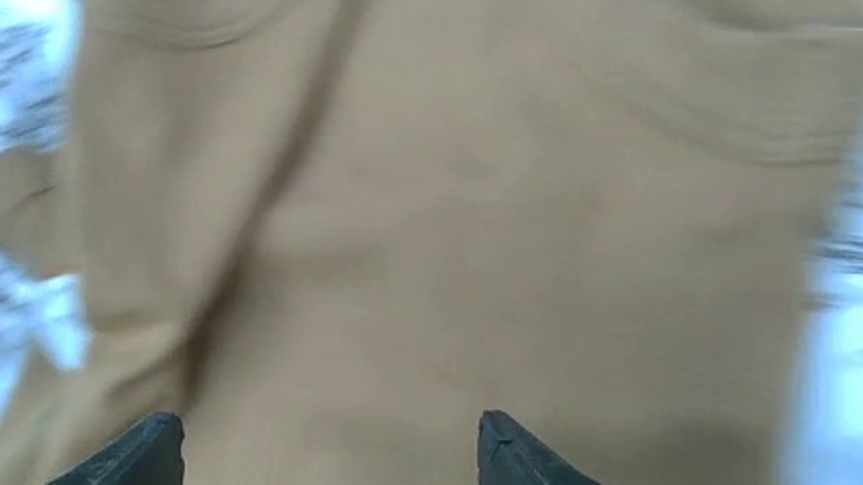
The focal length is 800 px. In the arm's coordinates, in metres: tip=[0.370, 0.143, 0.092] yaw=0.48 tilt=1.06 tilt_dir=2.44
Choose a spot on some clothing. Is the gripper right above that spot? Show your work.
Clothing: pixel (459, 124)
Going straight down, the gripper lands at: (489, 416)
Offset right in the picture: about -0.005 m
Offset up in the picture: about 0.077 m
Picture right, in the arm's axes = (cos(yaw), sin(yaw)) = (cos(0.48), sin(0.48)) = (0.887, 0.462)
Picture up, in the arm's axes = (-sin(yaw), cos(yaw)) = (-0.462, 0.887)
Move = offset right * picture right + offset up * picture up = -0.005 * (0.887, 0.462) + 0.077 * (-0.462, 0.887) = (-0.040, 0.066) m
Target = tip + move = (0.370, 0.143) + (-0.040, 0.066) = (0.330, 0.209) m
Length of the move = sqrt((-0.040)^2 + 0.066^2) = 0.077 m
Lined up (within 0.02 m)? 0.077 >= 0.02, so no
